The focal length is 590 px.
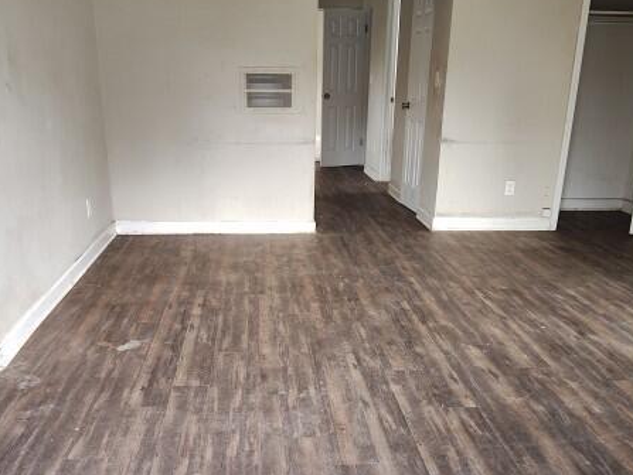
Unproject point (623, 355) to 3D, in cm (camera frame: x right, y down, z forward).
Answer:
(159, 62, 310)

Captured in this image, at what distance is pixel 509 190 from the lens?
18.0 ft

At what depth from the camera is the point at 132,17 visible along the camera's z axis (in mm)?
4815

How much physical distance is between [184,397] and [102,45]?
3.43 metres

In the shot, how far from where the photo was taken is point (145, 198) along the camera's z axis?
519 cm

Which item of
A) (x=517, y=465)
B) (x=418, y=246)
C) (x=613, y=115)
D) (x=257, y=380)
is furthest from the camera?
(x=613, y=115)

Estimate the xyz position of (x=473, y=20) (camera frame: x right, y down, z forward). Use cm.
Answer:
(130, -179, 509)

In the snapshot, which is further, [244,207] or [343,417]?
[244,207]

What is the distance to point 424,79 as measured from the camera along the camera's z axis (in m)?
5.77

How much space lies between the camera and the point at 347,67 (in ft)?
28.5

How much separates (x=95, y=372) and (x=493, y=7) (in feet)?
14.0

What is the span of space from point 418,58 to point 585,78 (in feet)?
5.50

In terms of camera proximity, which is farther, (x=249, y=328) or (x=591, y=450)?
(x=249, y=328)

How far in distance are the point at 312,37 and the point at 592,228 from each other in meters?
3.14

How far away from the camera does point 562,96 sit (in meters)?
5.32

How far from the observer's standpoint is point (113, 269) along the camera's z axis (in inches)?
168

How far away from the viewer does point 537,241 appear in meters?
5.23

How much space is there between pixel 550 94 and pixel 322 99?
4.09m

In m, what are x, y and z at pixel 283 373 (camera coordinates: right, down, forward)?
(-0.16, 0.66, 2.80)

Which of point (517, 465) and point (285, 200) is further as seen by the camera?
point (285, 200)

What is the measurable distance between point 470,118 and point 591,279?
1784 millimetres

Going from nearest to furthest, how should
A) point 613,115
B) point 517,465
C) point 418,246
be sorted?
1. point 517,465
2. point 418,246
3. point 613,115

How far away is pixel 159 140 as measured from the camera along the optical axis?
5081 millimetres
